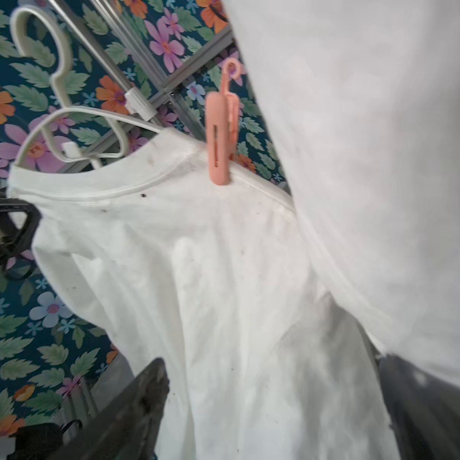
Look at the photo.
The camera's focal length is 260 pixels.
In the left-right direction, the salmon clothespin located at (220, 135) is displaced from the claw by 35 mm to the left.
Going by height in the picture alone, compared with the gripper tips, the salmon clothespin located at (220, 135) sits higher.
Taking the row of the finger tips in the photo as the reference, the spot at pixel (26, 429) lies below it.
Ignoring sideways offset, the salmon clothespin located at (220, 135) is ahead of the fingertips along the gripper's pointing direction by 126 mm.
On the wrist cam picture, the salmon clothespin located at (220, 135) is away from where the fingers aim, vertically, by 59 mm up.
